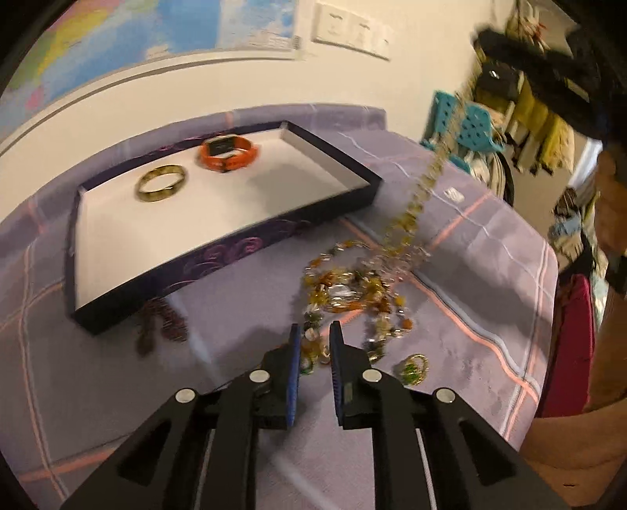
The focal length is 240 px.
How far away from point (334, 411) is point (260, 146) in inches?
12.61

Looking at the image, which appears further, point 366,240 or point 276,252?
point 366,240

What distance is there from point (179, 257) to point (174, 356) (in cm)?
6.2

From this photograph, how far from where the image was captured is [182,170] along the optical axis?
22.6cm

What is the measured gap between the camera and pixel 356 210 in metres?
0.239

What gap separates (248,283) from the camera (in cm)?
16.5

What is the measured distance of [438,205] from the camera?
28.0 cm

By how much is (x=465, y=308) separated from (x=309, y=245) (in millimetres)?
147

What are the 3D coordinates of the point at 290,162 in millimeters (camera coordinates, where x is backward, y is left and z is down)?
(-280, 29, -136)

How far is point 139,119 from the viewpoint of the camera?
22.1cm

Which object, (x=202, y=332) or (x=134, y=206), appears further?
(x=134, y=206)

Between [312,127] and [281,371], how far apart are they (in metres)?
0.459

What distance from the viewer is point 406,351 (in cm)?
14.8

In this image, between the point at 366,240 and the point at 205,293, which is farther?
the point at 366,240

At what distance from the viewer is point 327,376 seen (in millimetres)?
132

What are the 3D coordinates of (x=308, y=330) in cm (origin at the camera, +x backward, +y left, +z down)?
(-14.4, 0.4, 3.6)

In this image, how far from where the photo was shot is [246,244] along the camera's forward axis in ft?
0.555

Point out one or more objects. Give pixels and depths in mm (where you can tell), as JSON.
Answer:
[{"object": "dark tray", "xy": [235, 251], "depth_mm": 166}, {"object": "orange watch", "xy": [227, 153]}, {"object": "gold bangle", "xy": [161, 183]}, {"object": "small yellow-green ring ornament", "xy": [411, 373]}]
